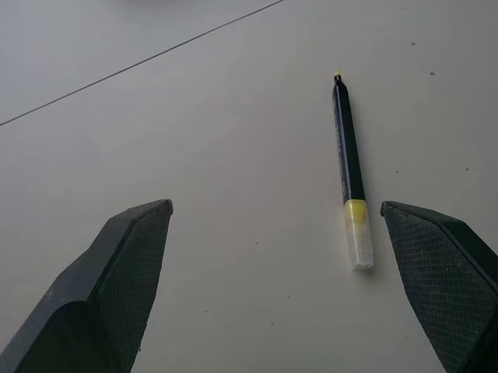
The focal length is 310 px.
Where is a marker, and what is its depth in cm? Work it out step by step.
Position in the image: (353, 194)
Opposite edges: (340, 171), (360, 168)
Apparent size = sqrt((360 - 340)^2 + (171 - 168)^2) = 20 px
Actual size ≈ 1.1 cm
Distance from the camera = focal length * actual size / apparent size = 310 * 1.1 / 20 = 17.1 cm
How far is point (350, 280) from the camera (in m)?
0.16
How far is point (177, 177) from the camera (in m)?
0.18
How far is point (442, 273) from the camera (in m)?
0.07
